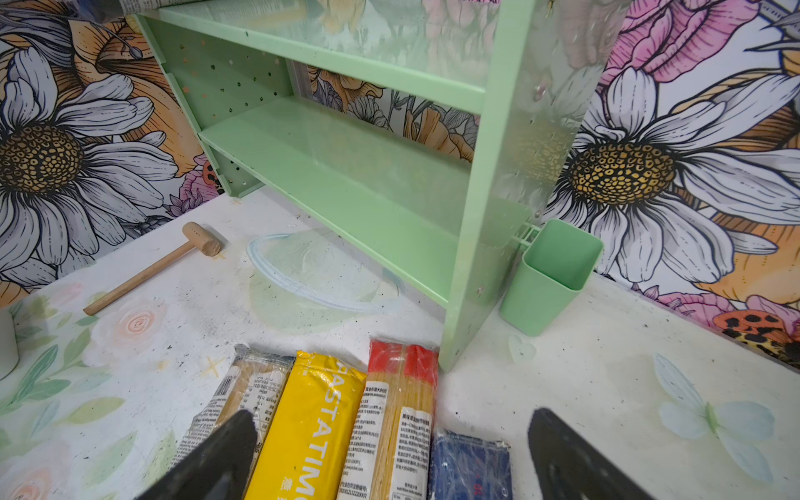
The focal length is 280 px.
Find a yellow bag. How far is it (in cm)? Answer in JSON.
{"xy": [304, 452], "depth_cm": 25.1}
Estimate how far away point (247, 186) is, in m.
0.56
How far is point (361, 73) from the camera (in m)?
0.17
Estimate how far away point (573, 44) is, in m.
0.15
